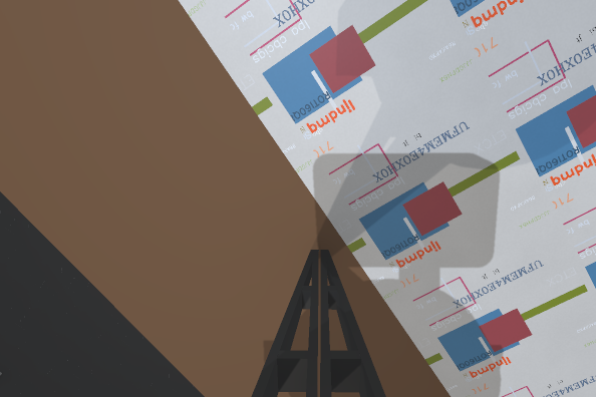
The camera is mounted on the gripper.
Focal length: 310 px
Q: What is the depth gap between the gripper fingertips and the point at 8,162, along the approach direction only?
A: 0.005 m
Q: what correction lines the end effector up with the sheet of paper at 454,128? horizontal and vertical
(a) 0.047 m to the right and 0.050 m down (b) 0.047 m to the left and 0.050 m up (c) 0.047 m to the right and 0.050 m up (d) 0.047 m to the left and 0.050 m down
A: (c) 0.047 m to the right and 0.050 m up
Q: What move in the plane perpendicular to the gripper's axis makes the tool tip face the point at 8,162 head-on?
(a) 0.118 m to the left and 0.036 m down (b) 0.118 m to the right and 0.036 m down (c) 0.118 m to the right and 0.036 m up (d) 0.118 m to the left and 0.036 m up
A: (d) 0.118 m to the left and 0.036 m up
